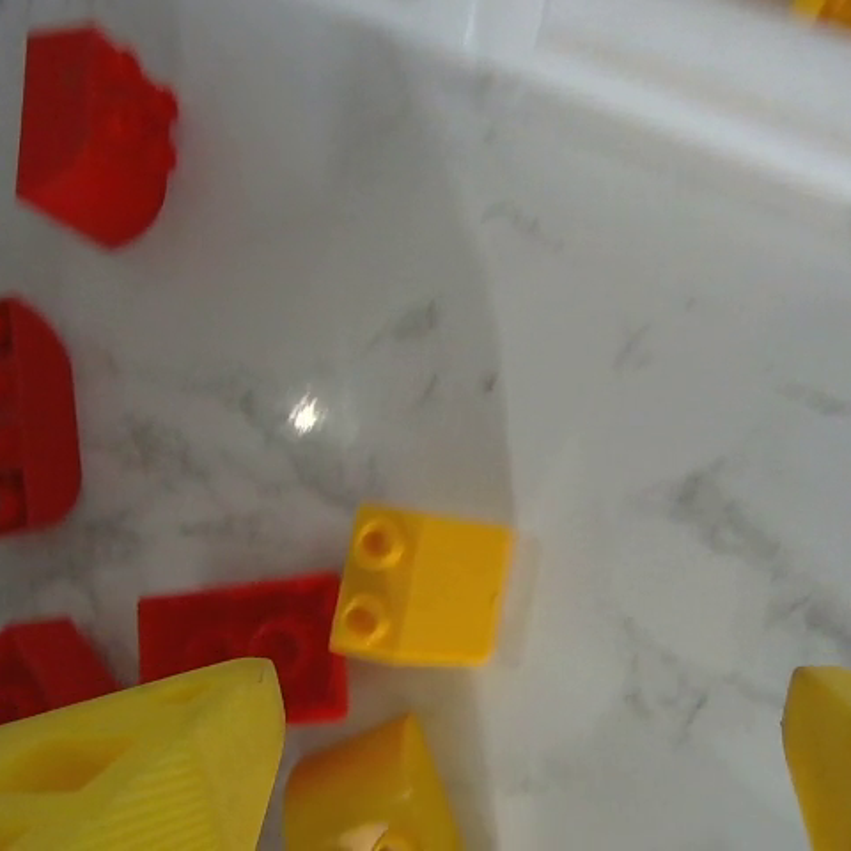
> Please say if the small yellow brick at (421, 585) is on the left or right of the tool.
Left.
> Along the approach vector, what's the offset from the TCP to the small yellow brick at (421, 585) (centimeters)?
5.2 cm.
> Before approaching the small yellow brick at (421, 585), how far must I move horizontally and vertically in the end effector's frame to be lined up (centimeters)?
Left by 2.4 cm; down by 2.0 cm.
